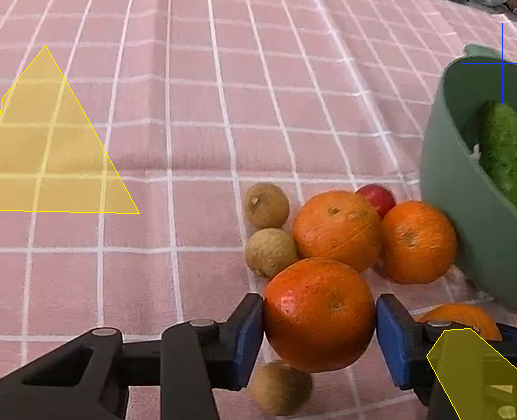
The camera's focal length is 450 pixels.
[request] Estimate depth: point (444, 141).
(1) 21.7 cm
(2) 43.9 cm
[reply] (1)
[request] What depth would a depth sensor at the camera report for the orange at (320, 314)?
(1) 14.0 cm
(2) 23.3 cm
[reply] (1)
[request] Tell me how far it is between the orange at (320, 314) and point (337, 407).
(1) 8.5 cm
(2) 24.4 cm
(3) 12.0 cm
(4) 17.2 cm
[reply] (1)
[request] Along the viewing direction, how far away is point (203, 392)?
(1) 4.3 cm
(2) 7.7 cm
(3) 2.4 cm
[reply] (2)
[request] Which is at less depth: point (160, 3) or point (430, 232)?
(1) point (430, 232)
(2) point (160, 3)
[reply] (1)
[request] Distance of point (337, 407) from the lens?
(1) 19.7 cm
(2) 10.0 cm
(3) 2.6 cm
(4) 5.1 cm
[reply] (1)
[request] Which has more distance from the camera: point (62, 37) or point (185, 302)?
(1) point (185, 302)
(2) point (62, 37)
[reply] (2)
